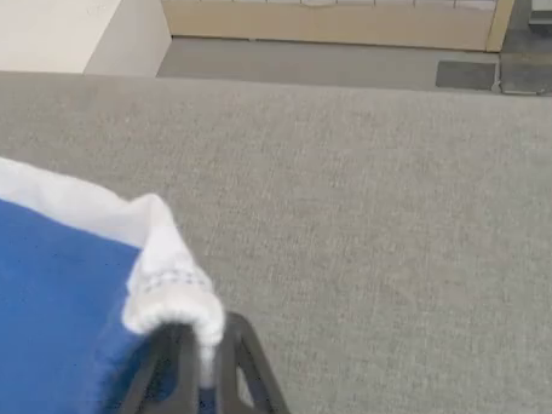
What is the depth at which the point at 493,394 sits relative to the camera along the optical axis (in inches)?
9.53

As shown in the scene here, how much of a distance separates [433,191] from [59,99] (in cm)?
23.5

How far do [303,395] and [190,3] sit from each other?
76.3 cm

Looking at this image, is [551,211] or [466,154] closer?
[551,211]

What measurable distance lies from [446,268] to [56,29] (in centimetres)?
65.9

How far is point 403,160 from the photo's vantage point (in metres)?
0.323

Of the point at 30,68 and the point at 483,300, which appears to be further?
the point at 30,68

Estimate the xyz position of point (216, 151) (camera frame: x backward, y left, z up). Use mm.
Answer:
(-335, 33, 30)

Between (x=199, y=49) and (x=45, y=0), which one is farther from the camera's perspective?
(x=199, y=49)

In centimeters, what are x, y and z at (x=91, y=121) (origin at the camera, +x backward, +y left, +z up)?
(-36.1, 11.2, 5.3)

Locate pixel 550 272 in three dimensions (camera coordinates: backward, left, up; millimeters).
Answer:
(-275, -116, -29)

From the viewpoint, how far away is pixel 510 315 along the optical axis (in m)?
0.263

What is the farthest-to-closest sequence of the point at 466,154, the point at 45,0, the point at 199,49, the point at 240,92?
the point at 199,49 > the point at 45,0 > the point at 240,92 > the point at 466,154

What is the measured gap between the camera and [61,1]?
0.803m

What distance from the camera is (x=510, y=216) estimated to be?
296 mm

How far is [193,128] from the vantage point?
35.0cm

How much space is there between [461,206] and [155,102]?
18.7 centimetres

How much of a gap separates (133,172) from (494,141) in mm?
188

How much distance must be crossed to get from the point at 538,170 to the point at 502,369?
4.37 inches

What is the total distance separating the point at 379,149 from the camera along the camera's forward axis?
0.330m

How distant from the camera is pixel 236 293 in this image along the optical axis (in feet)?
0.901

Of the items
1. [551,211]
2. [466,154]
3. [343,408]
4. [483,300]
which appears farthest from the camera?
[466,154]

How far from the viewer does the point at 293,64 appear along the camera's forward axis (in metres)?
0.894
